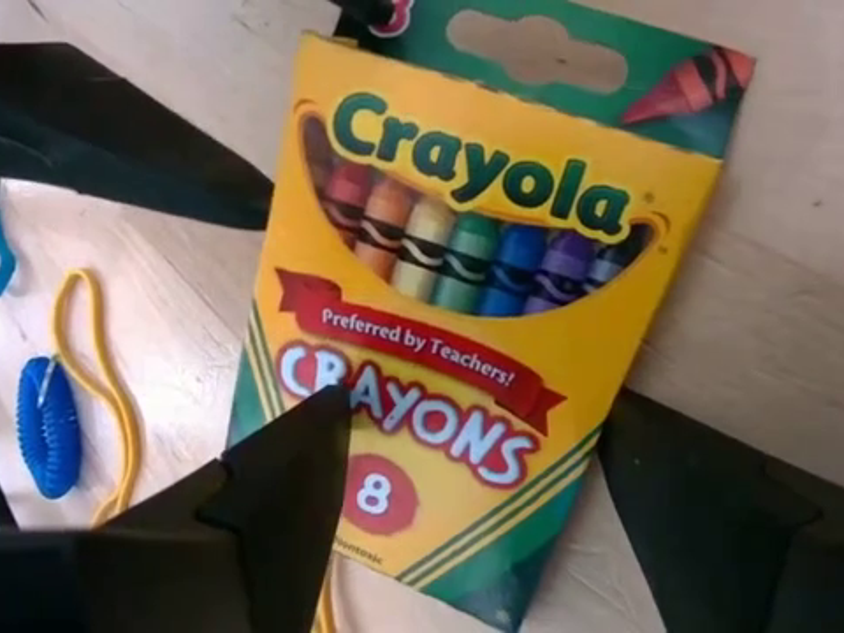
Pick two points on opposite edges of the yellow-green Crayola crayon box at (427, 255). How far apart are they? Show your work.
True size ≈ 6.8 cm
Opposite edges: (277, 189), (635, 348)
Apparent size = √((635 - 277)² + (348 - 189)²) = 392 px
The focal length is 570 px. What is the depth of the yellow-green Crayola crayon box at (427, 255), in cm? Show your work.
Depth = focal length · true size / apparent size = 570 · 6.8 / 392 = 9.9 cm
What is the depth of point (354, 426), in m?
0.11
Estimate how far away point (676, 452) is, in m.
0.08
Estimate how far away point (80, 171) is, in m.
0.10
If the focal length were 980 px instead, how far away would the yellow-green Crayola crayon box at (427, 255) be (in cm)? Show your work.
Depth = focal length · true size / apparent size = 980 · 6.8 / 392 = 17.0 cm
